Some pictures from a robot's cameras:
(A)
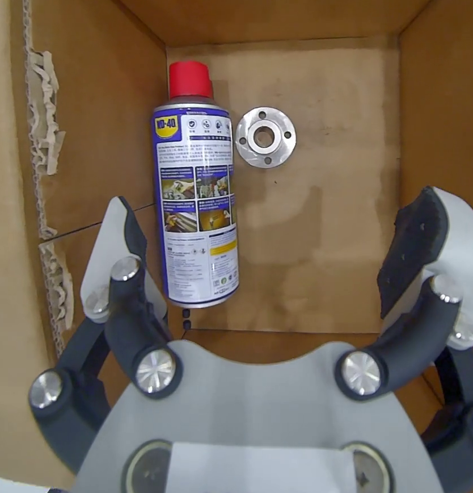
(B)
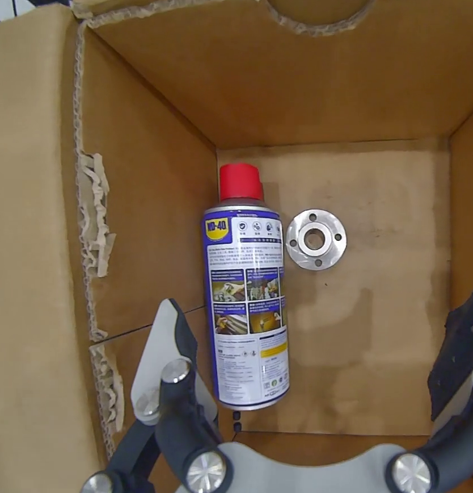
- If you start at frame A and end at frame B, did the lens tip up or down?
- Up
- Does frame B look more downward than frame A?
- No
